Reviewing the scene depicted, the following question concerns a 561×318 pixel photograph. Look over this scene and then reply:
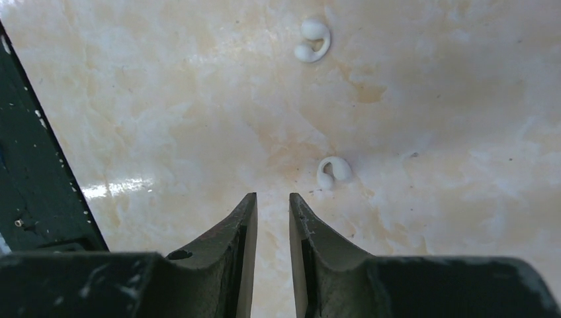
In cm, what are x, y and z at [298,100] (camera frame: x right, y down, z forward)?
(1.3, -4.5, 21.4)

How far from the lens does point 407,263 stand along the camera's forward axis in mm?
34

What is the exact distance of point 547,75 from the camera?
0.598ft

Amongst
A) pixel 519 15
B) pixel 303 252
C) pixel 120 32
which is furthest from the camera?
pixel 120 32

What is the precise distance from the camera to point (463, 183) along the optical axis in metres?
0.213

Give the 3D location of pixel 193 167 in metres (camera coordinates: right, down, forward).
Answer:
(-0.075, 0.006, 0.247)

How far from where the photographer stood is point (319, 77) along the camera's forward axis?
20.6 cm

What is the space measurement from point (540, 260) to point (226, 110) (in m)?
0.273

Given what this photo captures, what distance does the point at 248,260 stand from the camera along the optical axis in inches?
4.19

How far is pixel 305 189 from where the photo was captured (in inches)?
9.29

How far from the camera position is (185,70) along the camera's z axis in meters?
0.221

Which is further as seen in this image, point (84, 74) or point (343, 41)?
point (84, 74)

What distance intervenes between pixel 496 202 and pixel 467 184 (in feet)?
0.087

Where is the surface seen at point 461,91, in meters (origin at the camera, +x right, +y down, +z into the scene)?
(0.123, -0.047, 0.194)

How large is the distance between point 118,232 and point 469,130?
0.322 meters

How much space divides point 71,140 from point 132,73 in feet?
0.309

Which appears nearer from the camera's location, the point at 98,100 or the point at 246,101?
the point at 246,101

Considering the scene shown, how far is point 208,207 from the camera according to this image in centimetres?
25.8

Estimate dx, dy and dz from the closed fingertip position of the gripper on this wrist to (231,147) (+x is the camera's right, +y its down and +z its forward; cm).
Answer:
(-3.6, -3.2, 8.6)

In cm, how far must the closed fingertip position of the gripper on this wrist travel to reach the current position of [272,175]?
8.8

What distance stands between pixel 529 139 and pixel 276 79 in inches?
7.18

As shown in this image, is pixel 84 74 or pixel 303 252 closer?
pixel 303 252

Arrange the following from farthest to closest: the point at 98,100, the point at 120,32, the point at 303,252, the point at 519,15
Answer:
the point at 98,100, the point at 120,32, the point at 519,15, the point at 303,252

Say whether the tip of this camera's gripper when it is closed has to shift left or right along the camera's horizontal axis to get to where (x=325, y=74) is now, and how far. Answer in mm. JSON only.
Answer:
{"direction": "right", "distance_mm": 36}

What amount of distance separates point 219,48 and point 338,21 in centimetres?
8.7

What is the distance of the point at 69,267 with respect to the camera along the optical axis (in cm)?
3.3

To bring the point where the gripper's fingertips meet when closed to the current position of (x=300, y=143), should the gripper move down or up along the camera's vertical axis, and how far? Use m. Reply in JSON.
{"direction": "up", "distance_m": 0.034}
